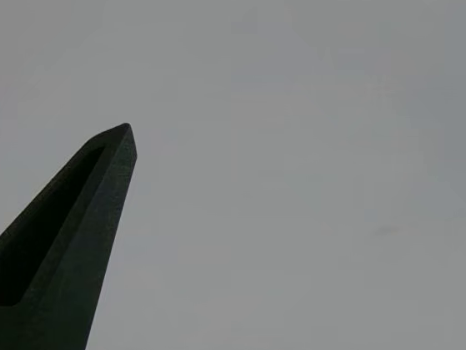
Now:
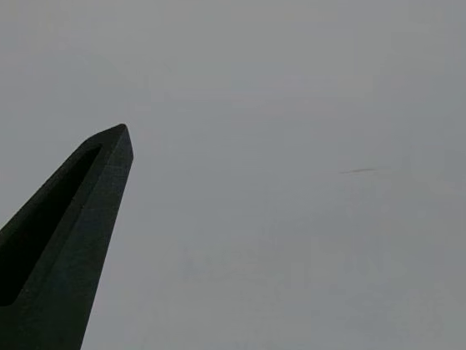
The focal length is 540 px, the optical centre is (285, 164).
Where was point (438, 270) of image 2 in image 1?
[441, 329]
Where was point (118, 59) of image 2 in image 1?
[151, 112]
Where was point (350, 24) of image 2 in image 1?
[375, 13]
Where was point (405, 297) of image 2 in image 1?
out of view
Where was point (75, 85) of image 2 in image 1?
hidden
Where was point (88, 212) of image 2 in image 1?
on the gripper
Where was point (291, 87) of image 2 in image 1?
[314, 121]
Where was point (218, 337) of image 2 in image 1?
out of view
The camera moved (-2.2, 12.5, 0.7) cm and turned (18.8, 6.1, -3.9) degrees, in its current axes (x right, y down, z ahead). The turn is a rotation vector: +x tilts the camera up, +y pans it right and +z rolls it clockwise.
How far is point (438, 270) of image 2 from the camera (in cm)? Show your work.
In image 1: (441, 329)
Lens distortion: small
Corrected for the turn = (441, 329) rotated by (-18.8, -6.1, 3.9) degrees = (382, 556)
Parallax in y = 556 - 270 = 286 px
Pixels from centre = 556 - 164 = 392 px
Depth = (focal length · move down - pixels from centre · move ahead) / parallax = (540 · 12.5 - 392 · 0.7) / 286 = (6750 - 274.4) / 286 = 6475.6 / 286 = 22.6 cm
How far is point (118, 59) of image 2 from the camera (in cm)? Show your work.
In image 1: (151, 112)
Lens distortion: small
Corrected for the turn = (151, 112) rotated by (-18.8, -6.1, 3.9) degrees = (82, 281)
Parallax in y = 281 - 59 = 222 px
Pixels from centre = 281 - 164 = 117 px
Depth = (focal length · move down - pixels from centre · move ahead) / parallax = (540 · 12.5 - 117 · 0.7) / 222 = (6750 - 81.9) / 222 = 6668.1 / 222 = 30.0 cm
